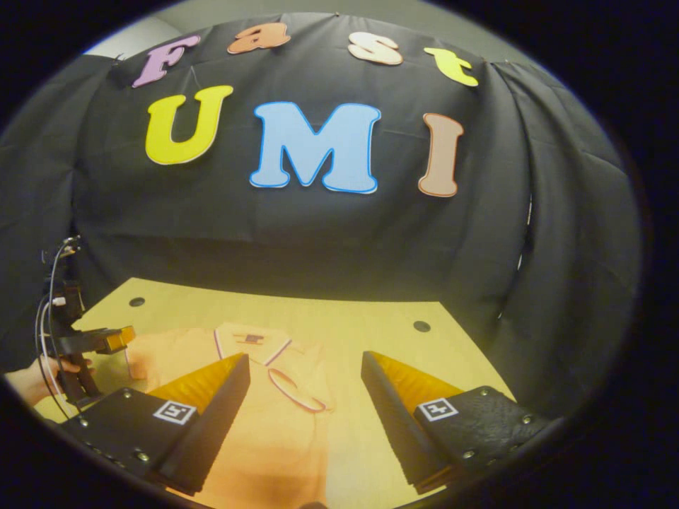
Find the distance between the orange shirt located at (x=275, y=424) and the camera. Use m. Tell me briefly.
0.242 meters from the camera.
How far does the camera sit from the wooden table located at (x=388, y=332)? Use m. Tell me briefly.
Somewhere near 0.539 meters.
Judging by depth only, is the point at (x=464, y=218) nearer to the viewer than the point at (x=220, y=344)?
no
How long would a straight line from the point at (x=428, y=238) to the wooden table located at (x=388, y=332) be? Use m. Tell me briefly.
approx 0.340 meters
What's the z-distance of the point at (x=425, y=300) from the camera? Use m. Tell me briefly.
That's 0.746 meters.
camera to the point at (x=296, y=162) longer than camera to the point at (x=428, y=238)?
no
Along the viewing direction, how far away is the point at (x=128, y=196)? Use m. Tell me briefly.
Around 0.472 meters.
